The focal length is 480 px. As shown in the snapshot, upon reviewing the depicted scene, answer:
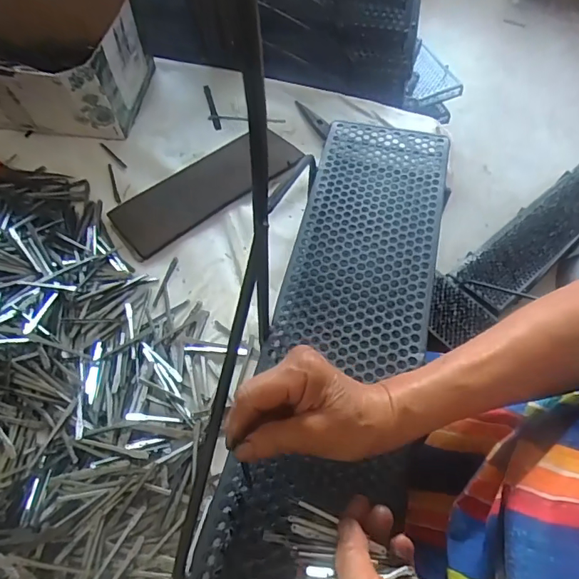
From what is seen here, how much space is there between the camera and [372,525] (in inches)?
12.38

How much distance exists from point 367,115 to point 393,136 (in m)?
0.122

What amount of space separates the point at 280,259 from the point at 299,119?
24.9cm

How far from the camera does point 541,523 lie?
0.294 meters

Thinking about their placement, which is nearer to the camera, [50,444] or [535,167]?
[50,444]

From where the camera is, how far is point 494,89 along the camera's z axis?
5.172 feet

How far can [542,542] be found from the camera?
28.4 centimetres

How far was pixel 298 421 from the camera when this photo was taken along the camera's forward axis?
12.26 inches

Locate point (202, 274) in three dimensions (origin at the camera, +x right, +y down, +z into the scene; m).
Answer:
(-0.101, -0.018, 0.551)

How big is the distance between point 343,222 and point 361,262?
56 mm

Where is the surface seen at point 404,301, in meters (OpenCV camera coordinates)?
(0.111, 0.012, 0.458)

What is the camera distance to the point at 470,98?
5.096 ft

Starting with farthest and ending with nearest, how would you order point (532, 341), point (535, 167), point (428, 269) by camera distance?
point (535, 167) → point (428, 269) → point (532, 341)

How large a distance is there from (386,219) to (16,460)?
427mm

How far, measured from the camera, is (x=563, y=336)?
0.325 meters

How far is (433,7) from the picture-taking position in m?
1.861

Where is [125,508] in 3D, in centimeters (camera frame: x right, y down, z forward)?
(-14.2, 19.0, 41.1)

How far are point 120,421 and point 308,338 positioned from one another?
19.0 centimetres

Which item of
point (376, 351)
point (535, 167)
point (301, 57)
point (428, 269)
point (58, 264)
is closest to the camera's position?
point (376, 351)

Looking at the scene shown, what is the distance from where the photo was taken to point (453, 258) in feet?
4.189

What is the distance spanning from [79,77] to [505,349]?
0.558 metres

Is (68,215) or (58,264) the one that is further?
(68,215)

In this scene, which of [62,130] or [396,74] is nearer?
[62,130]
